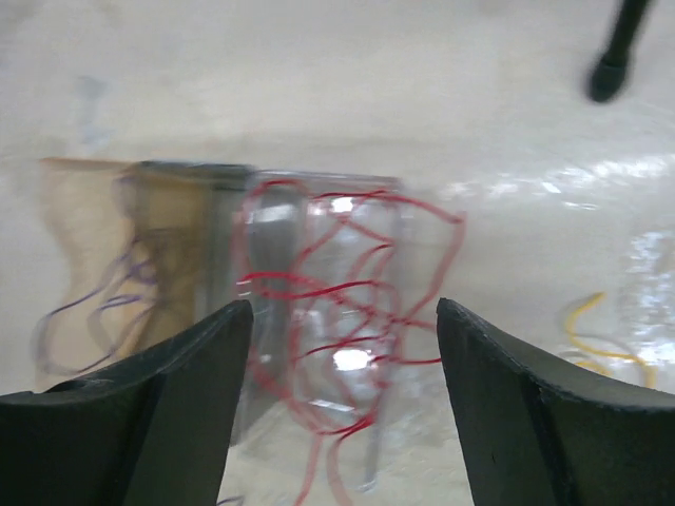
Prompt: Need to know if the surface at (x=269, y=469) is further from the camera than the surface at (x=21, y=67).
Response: no

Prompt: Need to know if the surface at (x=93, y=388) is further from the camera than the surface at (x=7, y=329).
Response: no

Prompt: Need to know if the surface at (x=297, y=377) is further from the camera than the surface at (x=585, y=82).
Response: yes

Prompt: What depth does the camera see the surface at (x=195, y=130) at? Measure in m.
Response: 0.305m

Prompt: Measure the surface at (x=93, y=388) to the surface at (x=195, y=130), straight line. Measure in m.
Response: 0.272m

